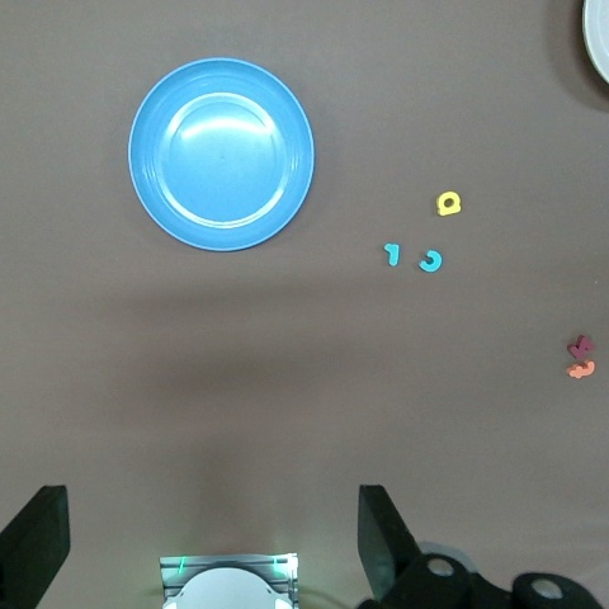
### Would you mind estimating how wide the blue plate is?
198 mm

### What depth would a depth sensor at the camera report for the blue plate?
539 mm

